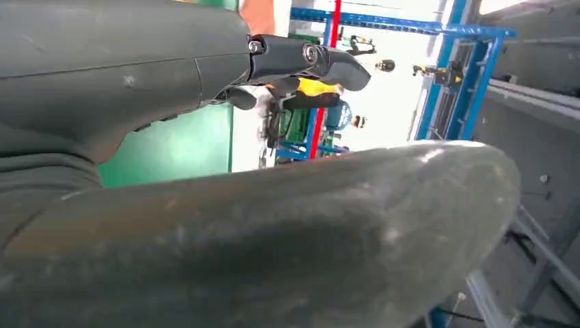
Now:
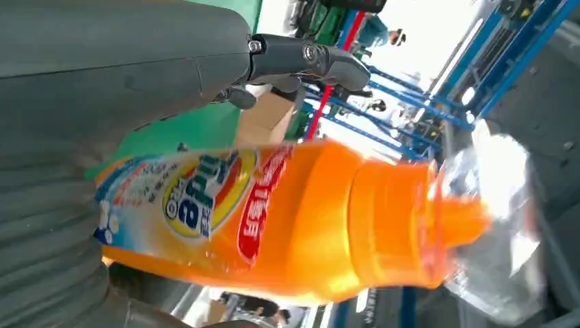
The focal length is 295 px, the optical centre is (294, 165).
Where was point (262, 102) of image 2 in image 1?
hidden
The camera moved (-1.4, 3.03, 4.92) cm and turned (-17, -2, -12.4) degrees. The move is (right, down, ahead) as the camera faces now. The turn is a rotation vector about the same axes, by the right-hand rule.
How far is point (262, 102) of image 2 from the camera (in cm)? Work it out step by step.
In image 1: hidden, so can't triangulate
Depth by eye ~ 106.1 cm
